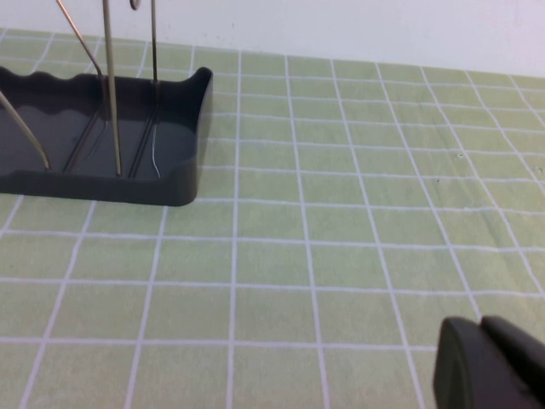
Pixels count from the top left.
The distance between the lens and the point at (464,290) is 34 centimetres.
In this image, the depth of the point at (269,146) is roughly 44 centimetres.
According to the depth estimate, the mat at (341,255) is 35 centimetres from the camera.
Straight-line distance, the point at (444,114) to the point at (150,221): 32 centimetres.
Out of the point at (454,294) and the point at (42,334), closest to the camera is the point at (42,334).
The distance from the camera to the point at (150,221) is 35 centimetres.
